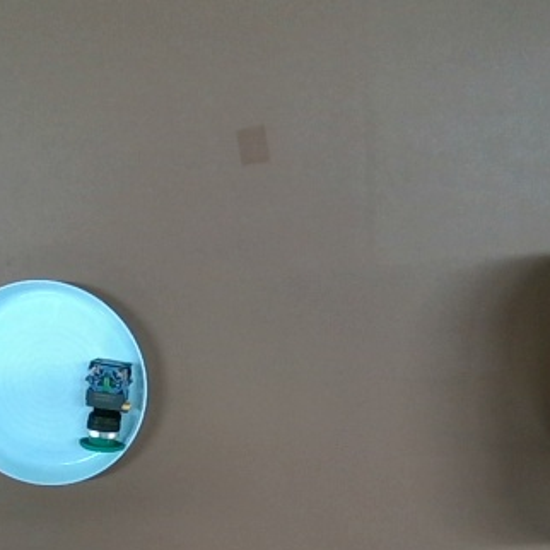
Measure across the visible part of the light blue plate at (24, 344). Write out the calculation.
Real size ≈ 18.4 cm
Edges: (46, 280), (46, 484)
Size in the image = 484 - 280 = 204 px
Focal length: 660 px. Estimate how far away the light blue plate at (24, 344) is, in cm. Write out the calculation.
Depth = focal length × real size / size in the image = 660 × 18.4 / 204 = 59.5 cm
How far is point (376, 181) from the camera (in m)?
0.552
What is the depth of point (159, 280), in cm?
58.2
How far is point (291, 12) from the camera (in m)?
0.535
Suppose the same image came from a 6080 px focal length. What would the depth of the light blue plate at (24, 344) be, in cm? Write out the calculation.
Depth = focal length × real size / size in the image = 6080 × 18.4 / 204 = 548.4 cm
